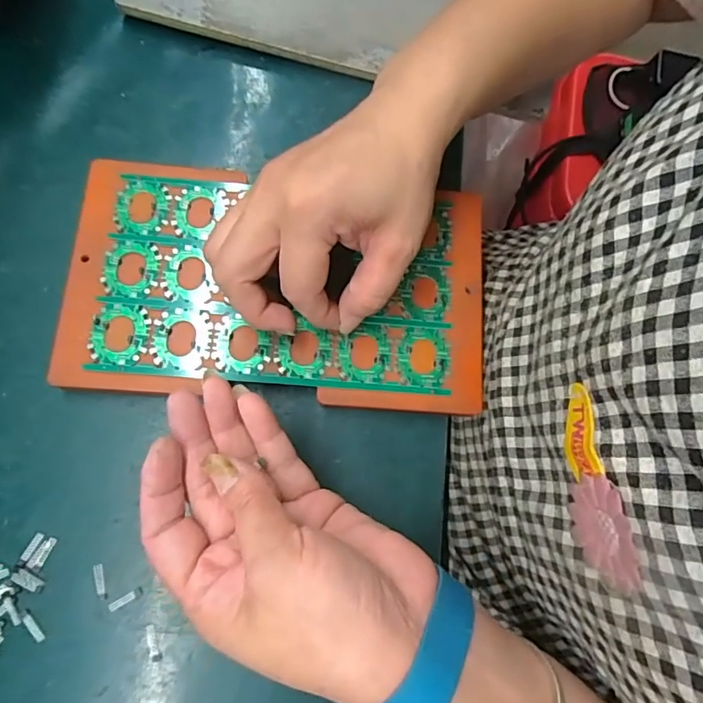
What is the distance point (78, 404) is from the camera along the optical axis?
28.3 centimetres

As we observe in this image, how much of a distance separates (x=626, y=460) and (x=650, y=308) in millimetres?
51

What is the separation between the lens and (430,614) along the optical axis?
188 mm

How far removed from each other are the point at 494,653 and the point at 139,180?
1.000ft

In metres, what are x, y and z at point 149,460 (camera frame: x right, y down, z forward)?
(-0.082, 0.044, 0.201)

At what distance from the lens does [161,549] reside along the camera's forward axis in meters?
0.201

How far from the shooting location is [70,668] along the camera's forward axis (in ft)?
0.819

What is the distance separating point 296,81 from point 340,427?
0.236 m

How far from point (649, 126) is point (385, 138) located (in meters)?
0.109

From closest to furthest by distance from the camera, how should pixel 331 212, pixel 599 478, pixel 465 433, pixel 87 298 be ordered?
pixel 599 478, pixel 331 212, pixel 87 298, pixel 465 433

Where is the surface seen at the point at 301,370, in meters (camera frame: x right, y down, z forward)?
(-0.028, 0.010, 0.277)

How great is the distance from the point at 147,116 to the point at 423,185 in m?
0.210

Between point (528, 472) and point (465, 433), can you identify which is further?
point (465, 433)

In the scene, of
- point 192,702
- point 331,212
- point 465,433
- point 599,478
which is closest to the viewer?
point 599,478

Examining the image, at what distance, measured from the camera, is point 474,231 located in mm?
306

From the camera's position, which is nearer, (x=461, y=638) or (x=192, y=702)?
(x=461, y=638)

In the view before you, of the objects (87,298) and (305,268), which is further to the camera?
(87,298)

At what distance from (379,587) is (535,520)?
8.2cm

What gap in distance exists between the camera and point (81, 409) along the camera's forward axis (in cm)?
28.3

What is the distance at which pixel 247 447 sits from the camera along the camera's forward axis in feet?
0.740

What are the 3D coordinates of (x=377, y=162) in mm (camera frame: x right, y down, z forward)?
(11, -83, 218)

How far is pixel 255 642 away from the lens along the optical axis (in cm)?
17.6

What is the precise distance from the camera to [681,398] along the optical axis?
0.460ft
